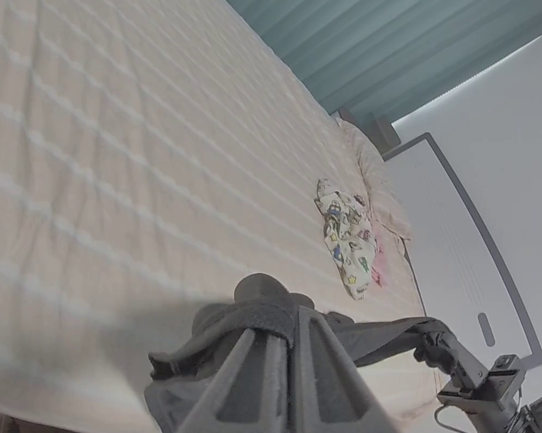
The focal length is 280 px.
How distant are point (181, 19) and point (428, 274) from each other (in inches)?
59.01

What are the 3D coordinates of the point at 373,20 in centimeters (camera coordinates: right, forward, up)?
(61.7, 136.8, 117.1)

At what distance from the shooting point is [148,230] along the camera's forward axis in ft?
1.23

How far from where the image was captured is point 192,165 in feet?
1.62

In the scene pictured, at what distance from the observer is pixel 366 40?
1477mm

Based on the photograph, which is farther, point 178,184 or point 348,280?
point 348,280

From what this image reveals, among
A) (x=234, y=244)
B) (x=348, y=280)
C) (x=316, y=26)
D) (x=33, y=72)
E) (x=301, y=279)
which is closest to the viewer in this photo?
(x=33, y=72)

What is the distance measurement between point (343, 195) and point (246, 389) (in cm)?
85.7

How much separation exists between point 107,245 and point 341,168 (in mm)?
1051

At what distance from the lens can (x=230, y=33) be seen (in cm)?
91.1

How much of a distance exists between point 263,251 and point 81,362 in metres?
0.37

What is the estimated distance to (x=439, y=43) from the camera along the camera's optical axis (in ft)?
4.72

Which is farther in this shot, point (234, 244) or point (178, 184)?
point (234, 244)

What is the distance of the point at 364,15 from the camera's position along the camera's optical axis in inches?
53.02

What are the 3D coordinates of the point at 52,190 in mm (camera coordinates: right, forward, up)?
(-255, 281, 21)

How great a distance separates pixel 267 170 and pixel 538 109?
5.592 feet

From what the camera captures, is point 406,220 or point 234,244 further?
point 406,220

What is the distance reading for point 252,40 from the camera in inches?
42.24

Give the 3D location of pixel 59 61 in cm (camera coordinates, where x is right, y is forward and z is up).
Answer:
(-32.8, 32.7, 21.9)

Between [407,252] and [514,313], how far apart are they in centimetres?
62.1

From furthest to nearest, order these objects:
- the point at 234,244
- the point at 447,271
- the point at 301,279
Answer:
the point at 447,271 → the point at 301,279 → the point at 234,244

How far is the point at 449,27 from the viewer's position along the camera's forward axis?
1.34m

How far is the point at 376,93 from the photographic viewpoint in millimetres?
1791
